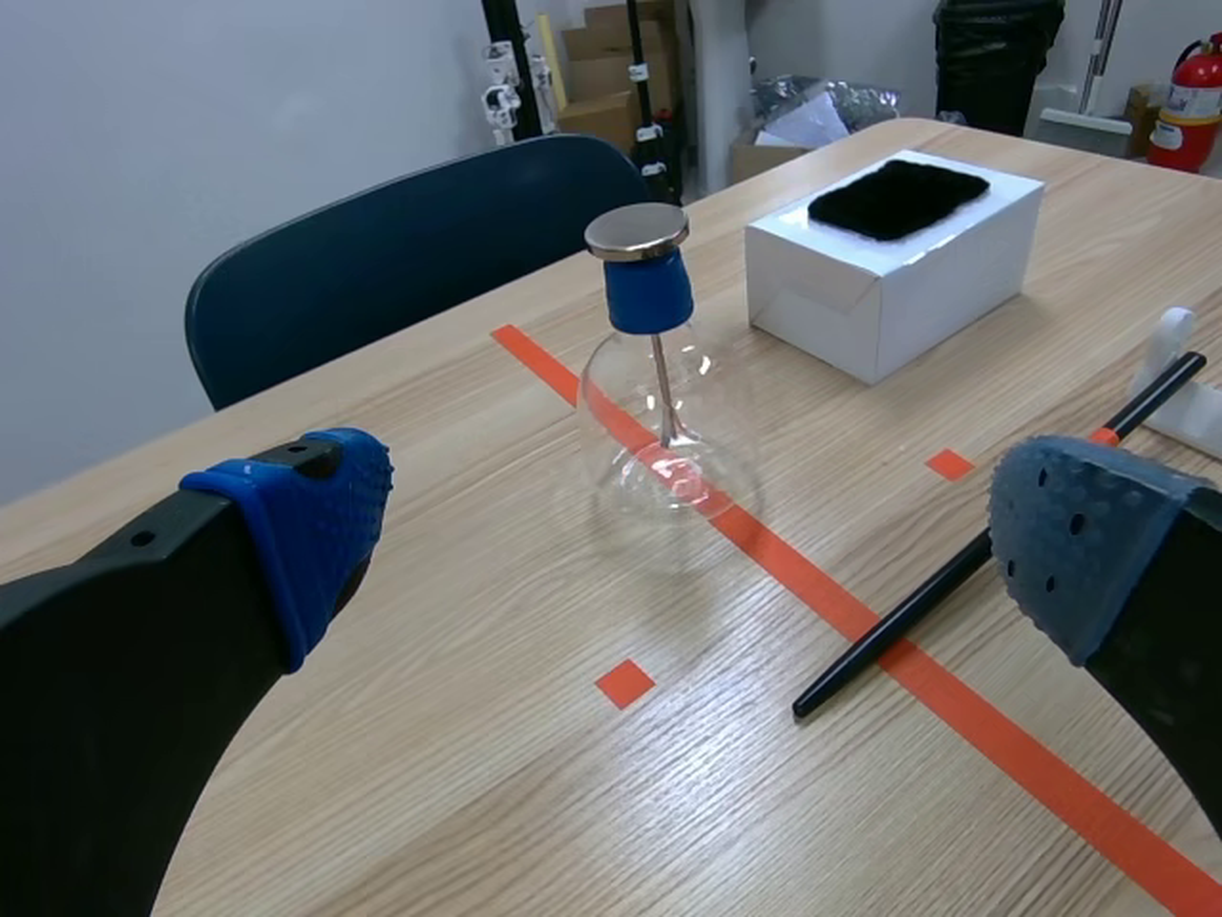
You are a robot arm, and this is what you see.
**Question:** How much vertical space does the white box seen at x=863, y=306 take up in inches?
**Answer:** 3.2 in

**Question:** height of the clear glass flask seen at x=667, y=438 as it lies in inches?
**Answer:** 6.1 in

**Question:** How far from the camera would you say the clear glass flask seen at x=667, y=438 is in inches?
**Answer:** 14.8 in

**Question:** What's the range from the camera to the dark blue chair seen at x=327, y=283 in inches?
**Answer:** 24.8 in

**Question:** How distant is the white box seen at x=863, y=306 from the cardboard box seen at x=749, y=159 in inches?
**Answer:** 78.5 in

